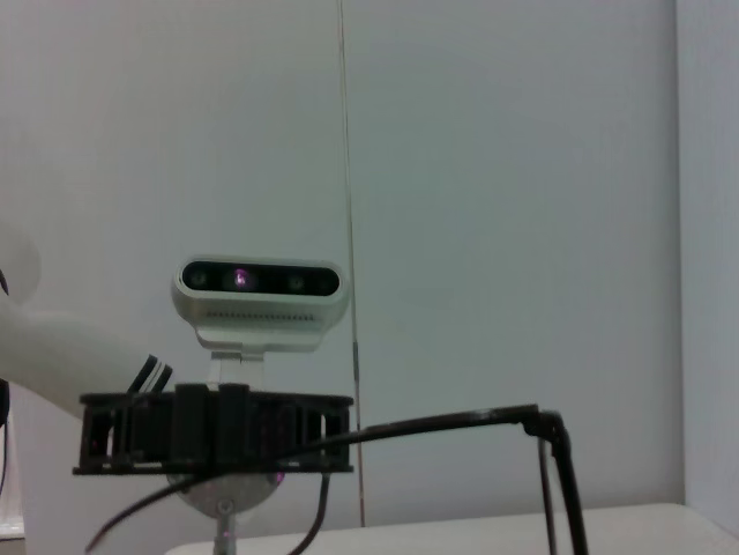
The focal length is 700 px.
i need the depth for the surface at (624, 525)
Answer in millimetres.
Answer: roughly 792 mm
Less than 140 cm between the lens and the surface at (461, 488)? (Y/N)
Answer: Y
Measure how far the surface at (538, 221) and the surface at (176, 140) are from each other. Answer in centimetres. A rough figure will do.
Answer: roughly 43 cm
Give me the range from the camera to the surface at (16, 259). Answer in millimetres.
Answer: roughly 771 mm
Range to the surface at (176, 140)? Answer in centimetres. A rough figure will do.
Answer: roughly 78 cm
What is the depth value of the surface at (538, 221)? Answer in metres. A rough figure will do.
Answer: roughly 0.84 m
